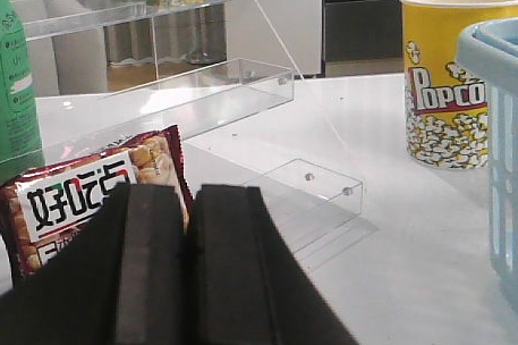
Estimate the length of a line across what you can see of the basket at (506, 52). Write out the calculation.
Actual size: about 19.0 cm
Edges: (503, 19), (503, 286)
Size in the image = 286 - 19 = 267 px
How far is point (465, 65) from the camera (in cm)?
35.6
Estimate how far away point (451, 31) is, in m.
0.541
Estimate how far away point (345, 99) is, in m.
0.833
